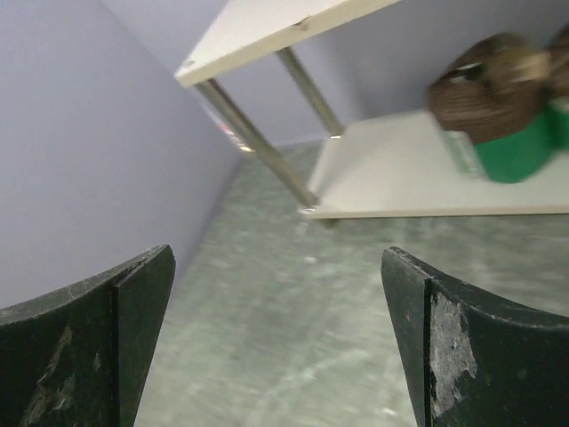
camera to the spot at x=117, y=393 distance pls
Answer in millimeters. about 98 mm
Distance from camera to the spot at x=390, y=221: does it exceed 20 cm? yes
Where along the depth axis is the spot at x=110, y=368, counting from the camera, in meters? about 0.094 m
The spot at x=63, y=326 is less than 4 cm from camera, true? no
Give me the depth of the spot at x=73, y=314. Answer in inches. about 3.0 in
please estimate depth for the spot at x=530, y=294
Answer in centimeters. about 39.3 cm
